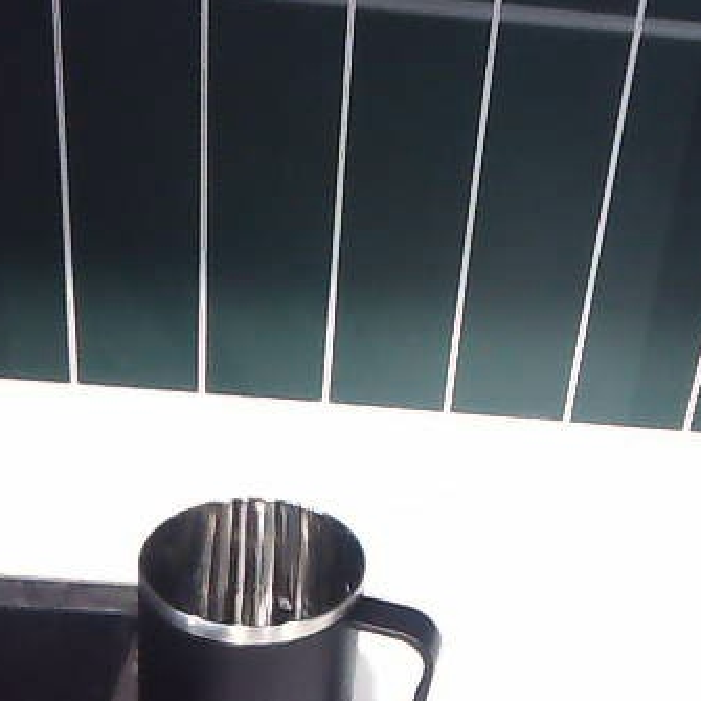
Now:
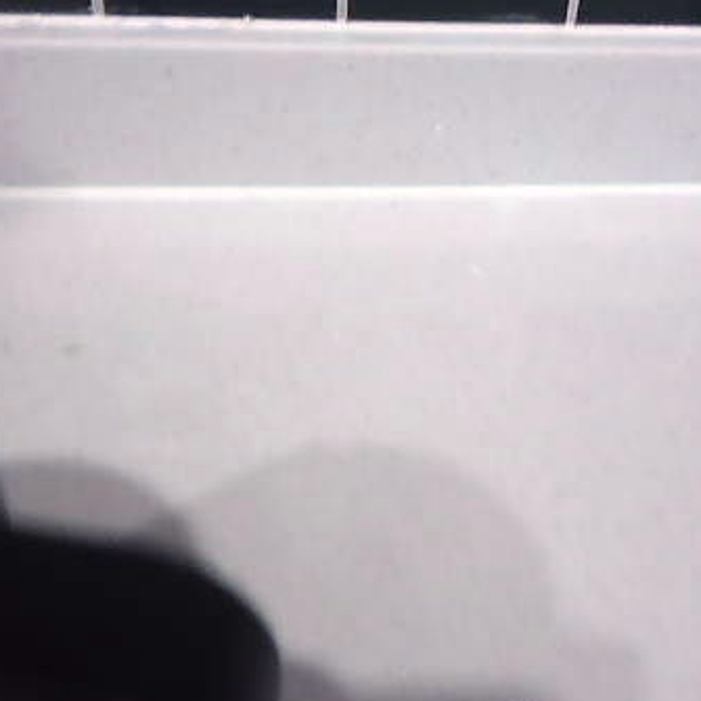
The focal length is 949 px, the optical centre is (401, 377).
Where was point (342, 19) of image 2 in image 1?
[447, 411]
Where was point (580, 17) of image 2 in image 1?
[571, 419]
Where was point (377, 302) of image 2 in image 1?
[456, 559]
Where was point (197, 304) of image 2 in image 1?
hidden
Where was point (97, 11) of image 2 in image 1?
[325, 399]
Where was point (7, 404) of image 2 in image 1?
hidden
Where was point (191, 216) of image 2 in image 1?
[357, 504]
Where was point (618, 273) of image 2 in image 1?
[586, 555]
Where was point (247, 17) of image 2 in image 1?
[399, 407]
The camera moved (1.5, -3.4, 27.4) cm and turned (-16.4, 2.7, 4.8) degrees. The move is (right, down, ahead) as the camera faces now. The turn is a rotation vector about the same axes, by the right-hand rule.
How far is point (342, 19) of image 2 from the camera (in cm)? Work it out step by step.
Match in image 1: (447, 411)
Lens distortion: small
Corrected for the turn = (447, 411) rotated by (16.4, -2.7, -4.8) degrees = (394, 132)
Shift in y = 132 − 19 = 113 px
Pixels from centre = 132 − 377 = -245 px
Depth = (focal length × move down − pixels from centre × move ahead) / shift = (949 × (-3.4) − (-245) × 27.4) / 113 = (-3226.6 − (-6713)) / 113 = 3486.4 / 113 = 30.9 cm
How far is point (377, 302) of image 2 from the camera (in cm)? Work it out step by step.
Match in image 1: (456, 559)
Lens distortion: small
Corrected for the turn = (456, 559) rotated by (16.4, -2.7, -4.8) degrees = (414, 282)
Shift in x = 414 − 377 = 37 px
Pixels from centre = 414 − 401 = 13 px
Depth = (focal length × move right − pixels from centre × move ahead) / shift = (949 × 1.5 − 13 × 27.4) / 37 = (1423.5 − 356.2) / 37 = 1067.3 / 37 = 28.8 cm
